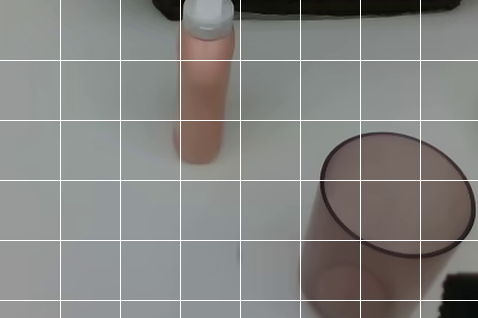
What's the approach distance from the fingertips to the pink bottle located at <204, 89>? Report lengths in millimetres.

291mm

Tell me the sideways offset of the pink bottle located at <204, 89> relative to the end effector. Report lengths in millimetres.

right: 14mm

